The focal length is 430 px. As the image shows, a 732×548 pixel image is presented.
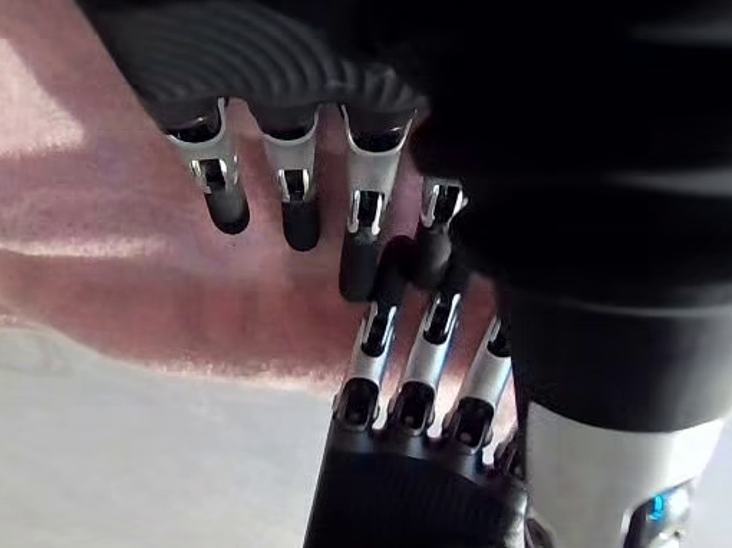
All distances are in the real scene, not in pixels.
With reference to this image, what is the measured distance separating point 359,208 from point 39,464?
0.40 meters

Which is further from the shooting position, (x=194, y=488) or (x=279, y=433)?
(x=194, y=488)

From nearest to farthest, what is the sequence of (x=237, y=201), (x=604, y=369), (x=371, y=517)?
(x=604, y=369)
(x=371, y=517)
(x=237, y=201)

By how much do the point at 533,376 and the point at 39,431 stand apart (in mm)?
392

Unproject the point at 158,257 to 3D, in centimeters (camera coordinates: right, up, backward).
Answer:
(-9.4, 0.7, -20.2)

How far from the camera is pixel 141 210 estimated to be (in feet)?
0.64

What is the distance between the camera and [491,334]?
0.15 metres

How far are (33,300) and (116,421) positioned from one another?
0.14m

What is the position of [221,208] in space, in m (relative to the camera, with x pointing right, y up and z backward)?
(-0.054, 0.024, -0.166)

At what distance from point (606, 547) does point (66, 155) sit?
22.5 cm

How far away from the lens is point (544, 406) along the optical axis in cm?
7.6

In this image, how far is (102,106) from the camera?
166mm

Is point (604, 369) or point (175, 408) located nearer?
point (604, 369)

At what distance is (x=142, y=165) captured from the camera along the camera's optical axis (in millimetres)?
184

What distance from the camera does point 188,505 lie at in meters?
0.39

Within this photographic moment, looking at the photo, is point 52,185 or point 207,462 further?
point 207,462

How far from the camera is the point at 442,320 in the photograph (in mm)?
160

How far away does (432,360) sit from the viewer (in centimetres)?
15.6

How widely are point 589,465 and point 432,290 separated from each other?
0.312ft

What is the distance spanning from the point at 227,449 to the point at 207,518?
0.14m

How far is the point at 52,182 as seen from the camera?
0.19m

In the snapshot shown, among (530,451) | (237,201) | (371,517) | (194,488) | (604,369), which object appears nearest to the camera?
(604,369)

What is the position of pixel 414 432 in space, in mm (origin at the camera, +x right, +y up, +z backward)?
(15, -50, -134)
